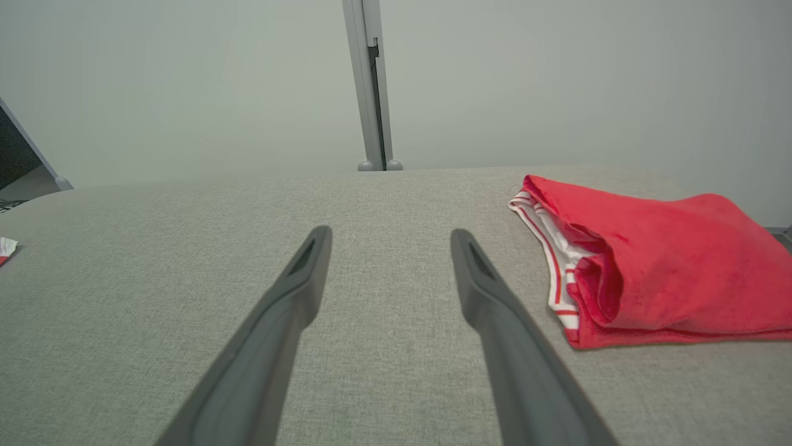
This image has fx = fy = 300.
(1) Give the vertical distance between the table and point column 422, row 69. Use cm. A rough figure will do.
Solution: 6 cm
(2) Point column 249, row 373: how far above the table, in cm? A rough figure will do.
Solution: 14 cm
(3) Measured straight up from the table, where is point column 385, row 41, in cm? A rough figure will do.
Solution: 11 cm
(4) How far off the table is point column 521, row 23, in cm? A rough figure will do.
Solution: 12 cm
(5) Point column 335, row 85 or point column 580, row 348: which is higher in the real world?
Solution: point column 335, row 85
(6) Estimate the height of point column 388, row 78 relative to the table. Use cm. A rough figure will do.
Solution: 4 cm
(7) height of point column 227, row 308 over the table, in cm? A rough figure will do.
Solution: 0 cm
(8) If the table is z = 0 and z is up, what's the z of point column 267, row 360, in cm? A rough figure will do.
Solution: 14 cm
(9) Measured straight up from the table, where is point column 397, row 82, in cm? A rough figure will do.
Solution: 4 cm
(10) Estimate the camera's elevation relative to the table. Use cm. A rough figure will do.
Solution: 19 cm
